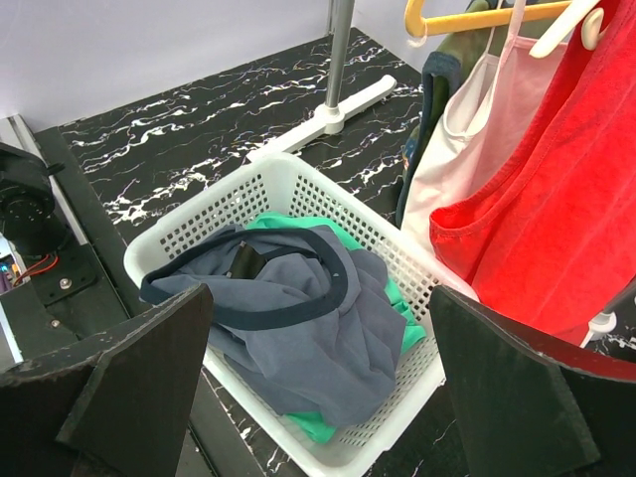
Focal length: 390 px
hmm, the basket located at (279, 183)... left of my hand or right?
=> Left!
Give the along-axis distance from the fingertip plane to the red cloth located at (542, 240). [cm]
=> Looks like 15.4cm.
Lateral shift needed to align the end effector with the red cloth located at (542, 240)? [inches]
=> Best guess: 8.3in to the right.
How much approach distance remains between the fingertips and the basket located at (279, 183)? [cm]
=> About 34.4cm, forward only.
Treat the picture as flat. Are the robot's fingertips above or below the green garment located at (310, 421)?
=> In the picture, the robot's fingertips are above the green garment located at (310, 421).
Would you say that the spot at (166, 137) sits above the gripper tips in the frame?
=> Yes.
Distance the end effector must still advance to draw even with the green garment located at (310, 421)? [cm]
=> 3.6cm along the approach axis.
